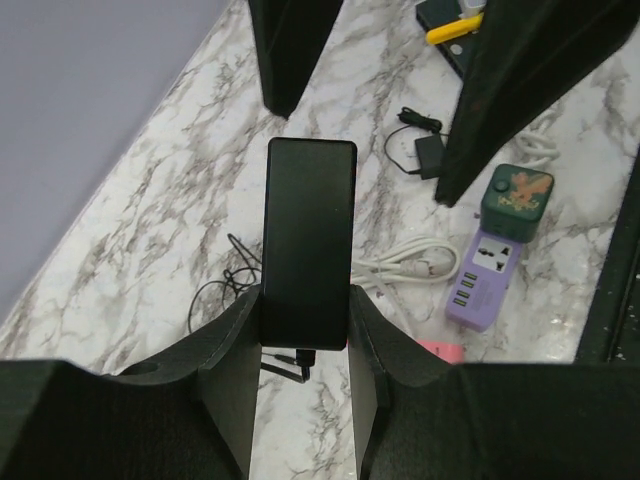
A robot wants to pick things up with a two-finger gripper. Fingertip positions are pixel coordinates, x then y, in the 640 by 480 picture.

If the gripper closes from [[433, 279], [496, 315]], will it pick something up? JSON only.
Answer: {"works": false, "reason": "off_balance"}

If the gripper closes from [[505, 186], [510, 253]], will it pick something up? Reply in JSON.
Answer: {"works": false, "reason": "finger_hits_object"}

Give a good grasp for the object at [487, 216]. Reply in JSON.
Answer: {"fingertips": [[465, 215], [551, 229]]}

